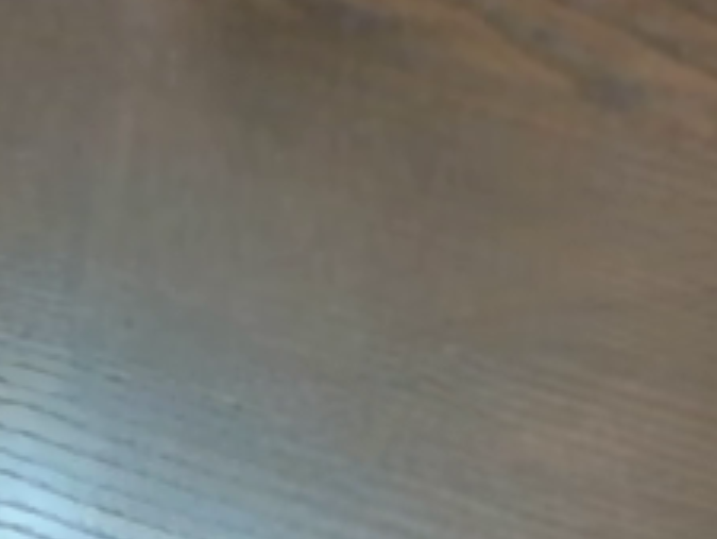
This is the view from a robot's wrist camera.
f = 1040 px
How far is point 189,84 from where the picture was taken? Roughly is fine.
Estimated at 30 cm.
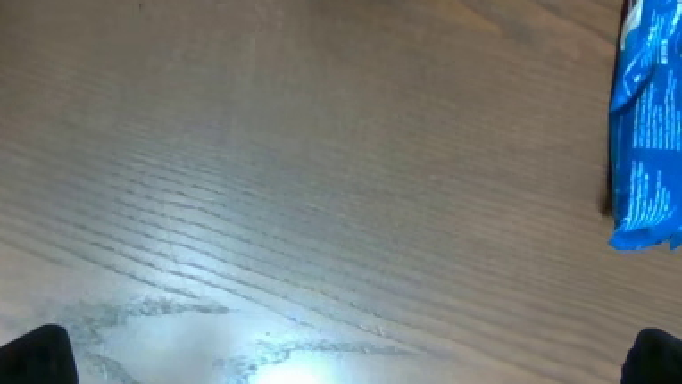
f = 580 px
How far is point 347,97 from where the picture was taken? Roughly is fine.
Estimated at 31 cm.
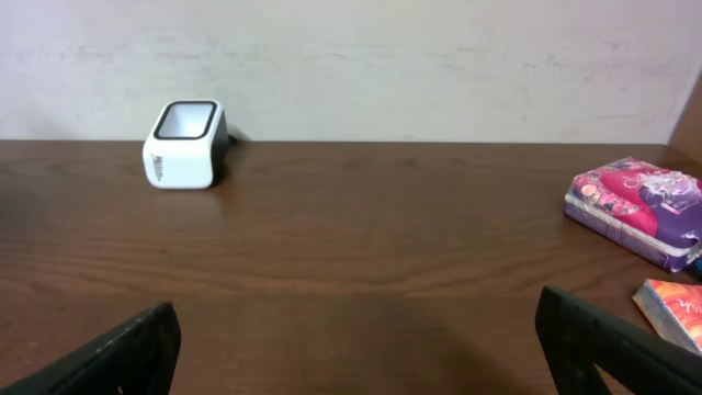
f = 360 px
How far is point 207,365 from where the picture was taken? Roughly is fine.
Estimated at 26 cm.
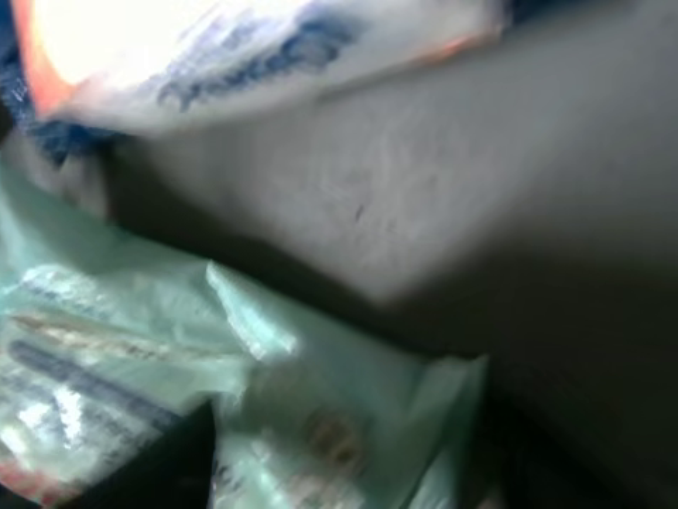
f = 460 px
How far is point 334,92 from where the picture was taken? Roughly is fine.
Estimated at 9 cm.
